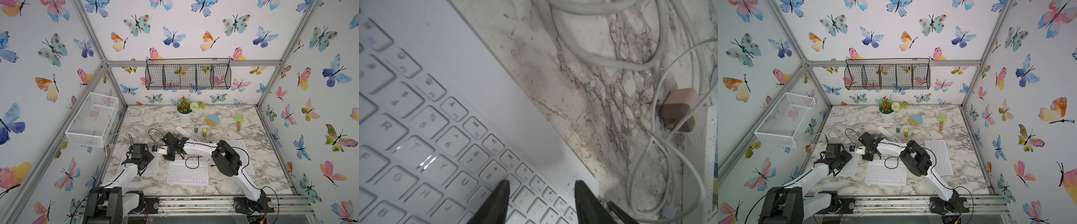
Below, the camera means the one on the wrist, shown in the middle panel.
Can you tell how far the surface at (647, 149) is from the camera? 165 millimeters
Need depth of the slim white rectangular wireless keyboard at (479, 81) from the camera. 85 millimeters
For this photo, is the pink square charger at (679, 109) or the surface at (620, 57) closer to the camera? the surface at (620, 57)
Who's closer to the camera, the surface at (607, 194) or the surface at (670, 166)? the surface at (607, 194)
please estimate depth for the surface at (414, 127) 73 millimeters
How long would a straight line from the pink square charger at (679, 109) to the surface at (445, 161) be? 265 millimeters
